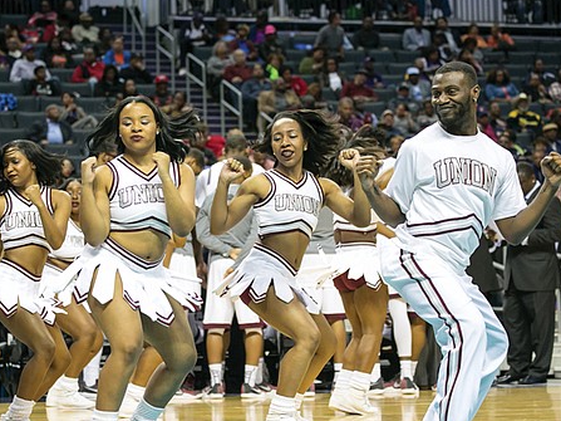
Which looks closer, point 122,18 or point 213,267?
point 213,267

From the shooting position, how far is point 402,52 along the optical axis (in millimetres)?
22405

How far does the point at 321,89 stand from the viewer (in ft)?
65.9

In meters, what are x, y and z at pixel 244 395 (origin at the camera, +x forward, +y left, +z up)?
(10.99, 0.31, -1.59)

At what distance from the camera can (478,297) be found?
19.9 ft

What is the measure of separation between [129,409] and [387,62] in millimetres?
13495

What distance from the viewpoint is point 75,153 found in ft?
53.1

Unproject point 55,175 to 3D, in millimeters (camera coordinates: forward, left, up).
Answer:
(8170, 1445, 226)

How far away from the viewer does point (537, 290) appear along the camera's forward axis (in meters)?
12.0

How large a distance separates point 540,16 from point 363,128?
16504mm

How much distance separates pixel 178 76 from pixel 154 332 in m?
14.8

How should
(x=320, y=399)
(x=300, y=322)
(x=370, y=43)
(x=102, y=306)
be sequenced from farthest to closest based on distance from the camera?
(x=370, y=43) → (x=320, y=399) → (x=300, y=322) → (x=102, y=306)

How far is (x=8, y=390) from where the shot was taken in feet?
39.1

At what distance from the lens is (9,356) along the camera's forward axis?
1171 cm

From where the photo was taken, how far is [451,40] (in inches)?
907

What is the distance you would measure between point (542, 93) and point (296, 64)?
4.26m

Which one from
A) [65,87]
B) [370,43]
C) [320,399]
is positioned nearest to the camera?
[320,399]

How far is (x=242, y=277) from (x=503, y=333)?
2.00 meters

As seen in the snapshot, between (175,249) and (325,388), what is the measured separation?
2634 mm

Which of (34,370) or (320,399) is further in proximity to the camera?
(320,399)

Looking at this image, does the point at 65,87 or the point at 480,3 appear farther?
the point at 480,3

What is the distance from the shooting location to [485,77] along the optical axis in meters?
22.3

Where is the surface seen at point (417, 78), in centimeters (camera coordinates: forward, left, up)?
(2066, -220, 212)
